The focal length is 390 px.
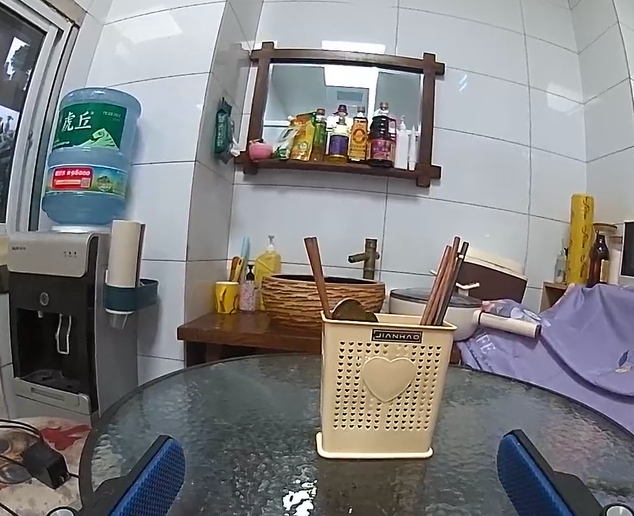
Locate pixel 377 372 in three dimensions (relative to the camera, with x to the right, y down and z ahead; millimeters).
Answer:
(61, 116, 385)

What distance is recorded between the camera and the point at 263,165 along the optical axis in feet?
4.788

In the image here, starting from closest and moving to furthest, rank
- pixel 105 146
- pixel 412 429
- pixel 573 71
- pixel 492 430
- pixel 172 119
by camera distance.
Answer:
pixel 412 429 < pixel 492 430 < pixel 105 146 < pixel 172 119 < pixel 573 71

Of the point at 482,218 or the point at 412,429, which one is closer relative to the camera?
the point at 412,429

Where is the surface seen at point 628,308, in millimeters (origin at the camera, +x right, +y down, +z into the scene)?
(890, 106, 856)

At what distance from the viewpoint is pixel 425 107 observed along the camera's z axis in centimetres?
143.7

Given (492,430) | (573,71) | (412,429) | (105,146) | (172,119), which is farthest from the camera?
(573,71)

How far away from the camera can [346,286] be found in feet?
3.498

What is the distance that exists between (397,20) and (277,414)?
5.406ft

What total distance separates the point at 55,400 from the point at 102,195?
0.566 meters

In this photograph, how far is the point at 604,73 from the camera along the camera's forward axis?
121.7cm

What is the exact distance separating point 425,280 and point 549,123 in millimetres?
912

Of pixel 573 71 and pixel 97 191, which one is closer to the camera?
pixel 97 191

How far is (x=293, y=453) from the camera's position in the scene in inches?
15.60

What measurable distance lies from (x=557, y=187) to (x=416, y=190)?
2.065 ft

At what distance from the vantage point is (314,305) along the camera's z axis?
1.057 metres

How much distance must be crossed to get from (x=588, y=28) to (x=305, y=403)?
6.525ft

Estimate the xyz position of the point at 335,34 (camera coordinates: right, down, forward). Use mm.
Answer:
(63, -972, 1491)

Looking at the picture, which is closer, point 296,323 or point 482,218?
point 296,323

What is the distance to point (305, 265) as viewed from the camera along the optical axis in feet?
4.889

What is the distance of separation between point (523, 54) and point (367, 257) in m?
1.210

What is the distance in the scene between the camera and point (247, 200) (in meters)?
1.510

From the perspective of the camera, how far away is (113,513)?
6.9 centimetres
